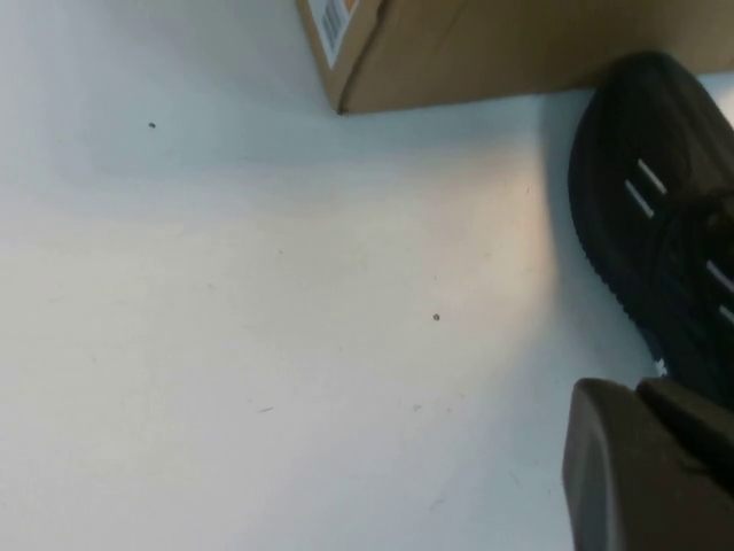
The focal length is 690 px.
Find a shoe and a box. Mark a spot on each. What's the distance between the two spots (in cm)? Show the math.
Shoe: at (650, 172), depth ≈ 35.7 cm
Box: at (388, 54), depth ≈ 34.2 cm
Offset in the image plane ≈ 14.5 cm
Depth offset = 35.7 - 34.2 = 1.5 cm
Distance = √(offset in the image plane² + depth offset²) = √(14.5² + 1.5²) = 14.6 cm
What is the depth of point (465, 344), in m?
0.351
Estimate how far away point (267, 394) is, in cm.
31.5
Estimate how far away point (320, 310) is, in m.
0.338
